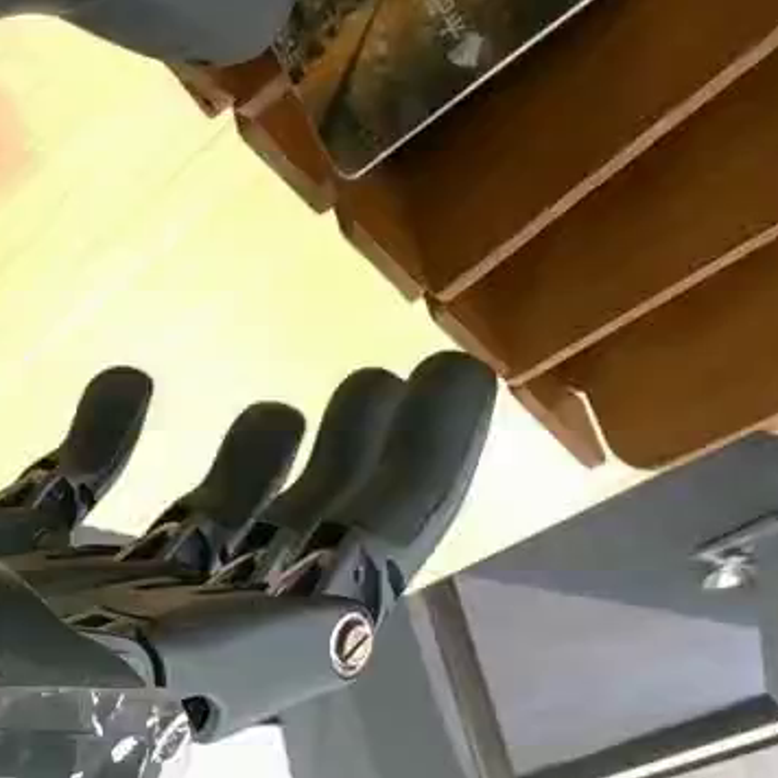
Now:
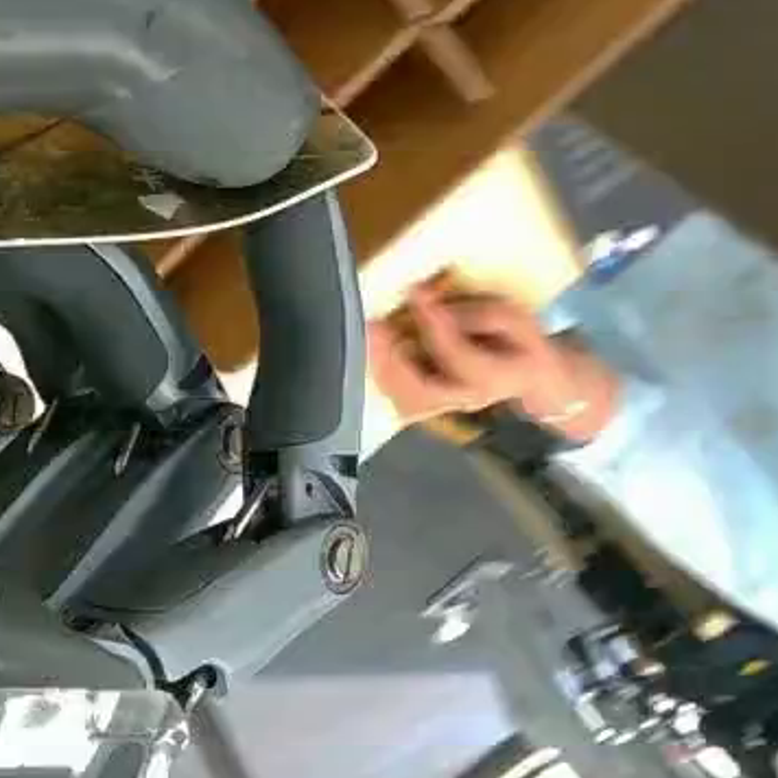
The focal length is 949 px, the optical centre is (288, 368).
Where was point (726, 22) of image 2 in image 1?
out of view
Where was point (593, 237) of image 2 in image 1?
out of view
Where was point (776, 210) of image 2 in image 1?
out of view
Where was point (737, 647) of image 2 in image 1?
out of view
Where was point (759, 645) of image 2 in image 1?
out of view
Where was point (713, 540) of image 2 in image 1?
out of view
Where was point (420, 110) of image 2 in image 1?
out of view
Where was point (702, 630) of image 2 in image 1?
out of view
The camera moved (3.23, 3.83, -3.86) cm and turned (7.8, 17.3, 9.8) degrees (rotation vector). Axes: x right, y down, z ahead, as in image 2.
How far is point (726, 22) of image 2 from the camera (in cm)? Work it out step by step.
In image 1: out of view, so can't triangulate
Estimated depth ~ 26.9 cm
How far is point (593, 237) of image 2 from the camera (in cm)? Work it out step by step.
In image 1: out of view, so can't triangulate
Estimated depth ~ 56.9 cm
